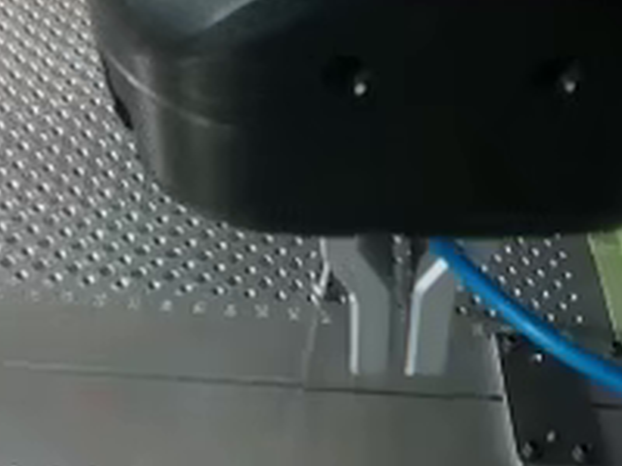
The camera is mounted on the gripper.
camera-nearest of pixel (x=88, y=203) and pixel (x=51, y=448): Pixel (x=51, y=448)
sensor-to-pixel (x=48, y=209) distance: 62.9 centimeters
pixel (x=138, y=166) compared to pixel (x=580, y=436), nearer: Pixel (x=580, y=436)
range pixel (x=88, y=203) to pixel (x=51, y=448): 19.3 centimeters
